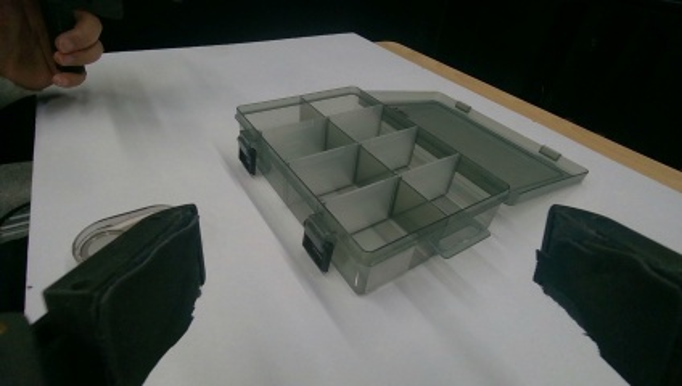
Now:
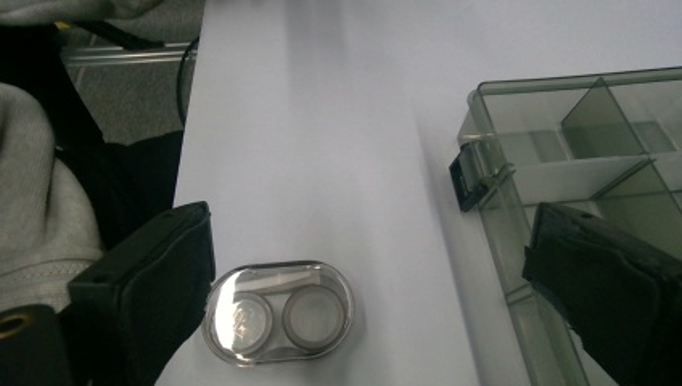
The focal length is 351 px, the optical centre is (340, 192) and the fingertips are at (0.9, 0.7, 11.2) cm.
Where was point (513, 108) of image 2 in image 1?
[265, 121]
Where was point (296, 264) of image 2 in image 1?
[141, 210]
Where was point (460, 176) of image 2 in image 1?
[244, 156]
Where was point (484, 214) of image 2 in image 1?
[266, 175]
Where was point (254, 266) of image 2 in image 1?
[110, 217]
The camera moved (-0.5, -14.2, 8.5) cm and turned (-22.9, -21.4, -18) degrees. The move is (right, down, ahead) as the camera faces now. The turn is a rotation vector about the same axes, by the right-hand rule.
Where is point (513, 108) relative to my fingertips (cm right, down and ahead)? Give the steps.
Match in image 1: (265, 121)
Lens distortion: small
With the camera's turn undone = (265, 121) rotated by (22.9, 21.4, 18) degrees = (452, -50)
Disparity in y = -50 - 108 = -158 px
Pixels from centre = -50 - 192 = -242 px
Depth = (focal length × move down - pixels from centre × move ahead) / disparity = (351 × (-14.2) - (-242) × 8.5) / (-158) = (-4984.2 - (-2057)) / (-158) = -2927.2 / (-158) = 18.5 cm
Right of the camera = (x - centre x) × depth / focal length = (513 - 340) × 18.5 / 351 = 9.1 cm
Down from the camera = (y - centre y) × depth / focal length = (108 - 192) × 18.5 / 351 = -4.4 cm
From the fingertips = (right, down, depth) - fingertips = (9.1, -4.4, 18.5) - (0.9, 0.7, 11.2) = (8.2, -5.1, 7.3) cm
Between the fingers? no
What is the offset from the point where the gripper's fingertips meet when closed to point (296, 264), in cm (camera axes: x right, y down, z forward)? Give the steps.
Match in image 1: (141, 210)
Lens distortion: small
With the camera's turn undone = (141, 210) rotated by (22.9, 21.4, 18) degrees = (305, 30)
Disparity in y = 30 - 264 = -234 px
Pixels from centre = 30 - 192 = -162 px
Depth = (focal length × move down - pixels from centre × move ahead) / disparity = (351 × (-14.2) - (-162) × 8.5) / (-234) = (-4984.2 - (-1377)) / (-234) = -3607.2 / (-234) = 15.4 cm
Right of the camera = (x - centre x) × depth / focal length = (296 - 340) × 15.4 / 351 = -1.9 cm
Down from the camera = (y - centre y) × depth / focal length = (264 - 192) × 15.4 / 351 = 3.2 cm
From the fingertips = (right, down, depth) - fingertips = (-1.9, 3.2, 15.4) - (0.9, 0.7, 11.2) = (-2.8, 2.5, 4.2) cm
Between the fingers? no
